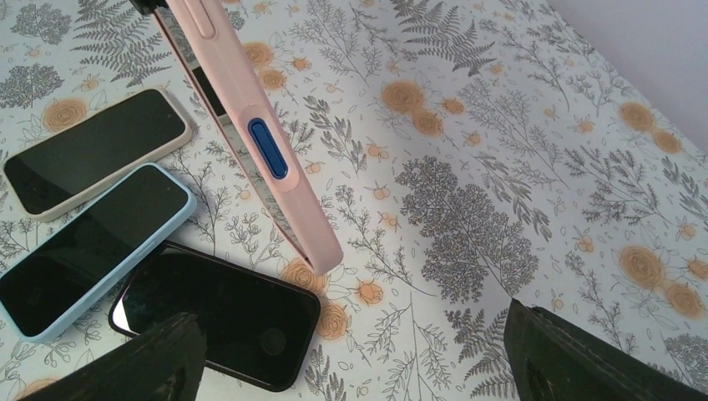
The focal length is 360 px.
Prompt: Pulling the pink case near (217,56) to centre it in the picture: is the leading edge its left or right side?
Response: right

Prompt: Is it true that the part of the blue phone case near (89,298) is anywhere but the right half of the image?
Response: yes

